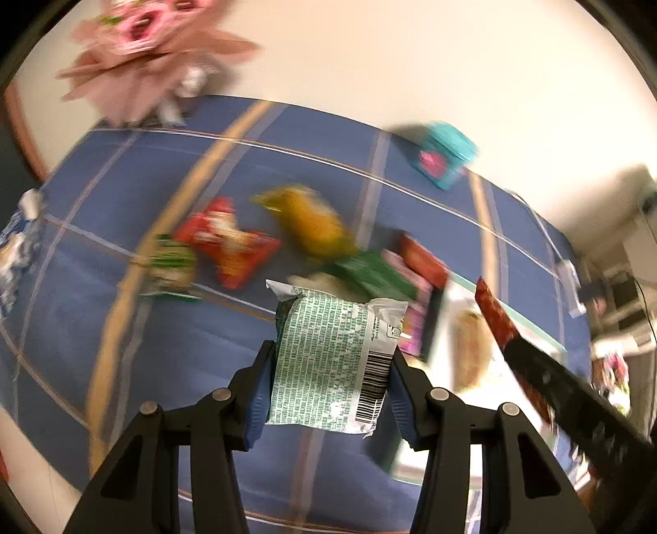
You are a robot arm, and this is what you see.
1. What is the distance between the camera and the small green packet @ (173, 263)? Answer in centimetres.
Approx. 21.9 cm.
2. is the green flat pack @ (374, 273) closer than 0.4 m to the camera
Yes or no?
Yes.
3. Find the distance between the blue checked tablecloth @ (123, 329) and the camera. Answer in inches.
Approx. 7.8 in.
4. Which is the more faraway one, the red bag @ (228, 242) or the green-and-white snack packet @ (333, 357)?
The red bag.
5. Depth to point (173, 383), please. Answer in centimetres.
Approx. 19.4 cm.
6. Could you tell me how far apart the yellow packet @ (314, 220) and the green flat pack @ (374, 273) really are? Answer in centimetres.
Approx. 8.0 cm.
